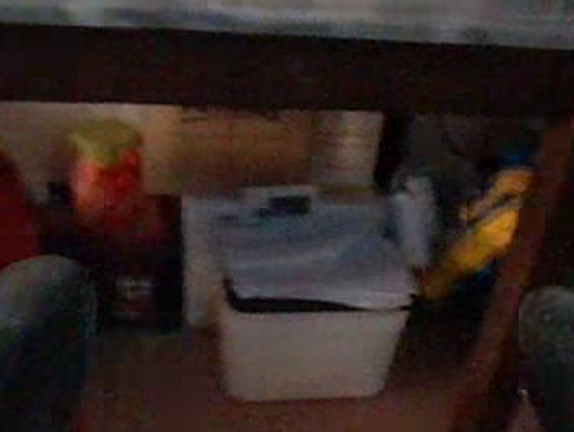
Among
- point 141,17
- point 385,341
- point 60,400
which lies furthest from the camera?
point 385,341

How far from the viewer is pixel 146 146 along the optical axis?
1.17 m

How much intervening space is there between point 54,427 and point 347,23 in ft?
1.93

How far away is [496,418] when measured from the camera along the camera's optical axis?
0.98 meters

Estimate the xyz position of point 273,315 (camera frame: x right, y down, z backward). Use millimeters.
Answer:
(-24, 164, -1067)

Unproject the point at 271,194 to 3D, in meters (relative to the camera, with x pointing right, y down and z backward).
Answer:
(-0.029, -0.038, -1.199)

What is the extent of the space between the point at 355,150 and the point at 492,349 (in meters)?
0.49

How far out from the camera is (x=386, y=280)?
3.629ft

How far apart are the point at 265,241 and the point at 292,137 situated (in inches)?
7.91

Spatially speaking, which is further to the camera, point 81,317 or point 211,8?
point 211,8

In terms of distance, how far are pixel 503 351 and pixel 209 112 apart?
24.18 inches

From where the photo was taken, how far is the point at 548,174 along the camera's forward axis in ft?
2.61

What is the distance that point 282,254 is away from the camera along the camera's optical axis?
1.11m

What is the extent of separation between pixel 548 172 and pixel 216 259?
556 millimetres

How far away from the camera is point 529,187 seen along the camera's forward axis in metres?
0.84

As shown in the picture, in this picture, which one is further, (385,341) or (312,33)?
(385,341)

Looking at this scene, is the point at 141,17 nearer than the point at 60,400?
No

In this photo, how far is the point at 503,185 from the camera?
1.12 m

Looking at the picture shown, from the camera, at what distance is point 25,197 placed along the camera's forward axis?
878 mm

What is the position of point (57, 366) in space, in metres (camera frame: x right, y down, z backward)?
(-0.029, 0.019, -0.080)

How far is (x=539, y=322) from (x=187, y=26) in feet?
1.81

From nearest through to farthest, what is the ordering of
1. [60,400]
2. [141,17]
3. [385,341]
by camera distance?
[60,400]
[141,17]
[385,341]

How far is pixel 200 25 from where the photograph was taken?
0.60 metres
